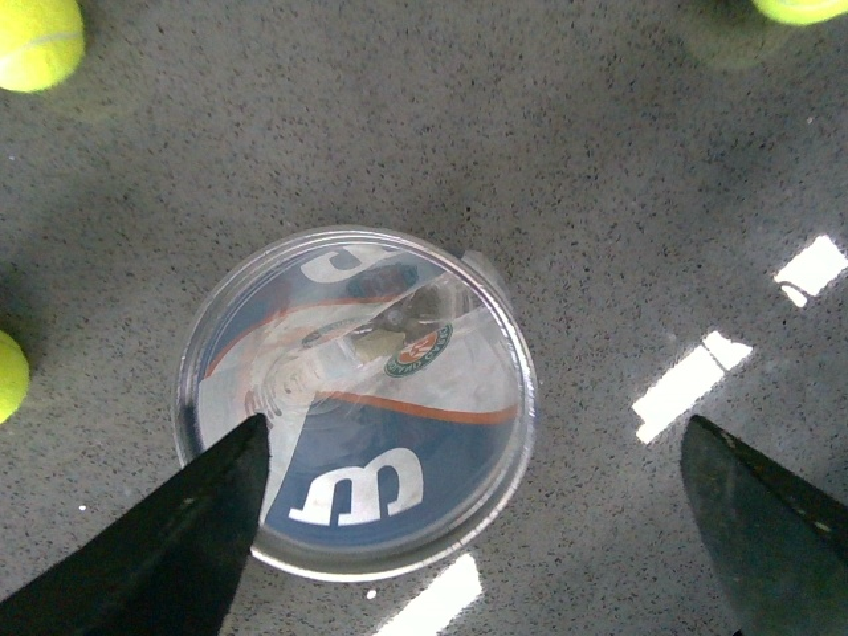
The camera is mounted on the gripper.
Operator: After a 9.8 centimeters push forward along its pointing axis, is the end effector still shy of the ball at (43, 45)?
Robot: yes
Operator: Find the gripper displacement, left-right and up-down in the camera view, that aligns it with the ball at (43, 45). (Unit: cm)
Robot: 19.8 centimeters left / 5.9 centimeters up
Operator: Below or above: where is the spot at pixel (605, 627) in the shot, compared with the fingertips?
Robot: below
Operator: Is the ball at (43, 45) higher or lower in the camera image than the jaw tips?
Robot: higher
